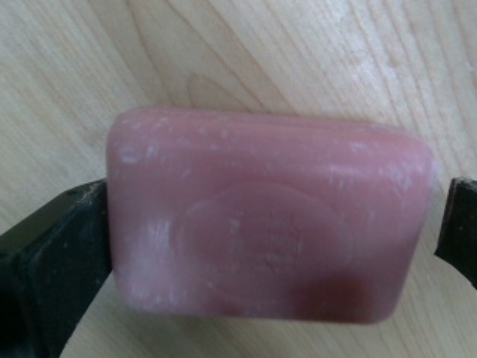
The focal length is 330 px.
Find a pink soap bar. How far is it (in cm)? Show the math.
Pixel: (267, 205)
Endpoints: (109, 206), (419, 227)
Span in the image = √((419 - 109)² + (227 - 206)²) = 311 px
Actual span ≈ 6.7 cm
Depth = focal length × actual span / span in the image = 330 × 6.7 / 311 = 7.1 cm
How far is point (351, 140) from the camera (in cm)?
6.6
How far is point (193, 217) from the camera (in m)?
0.07
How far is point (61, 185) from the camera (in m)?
0.10
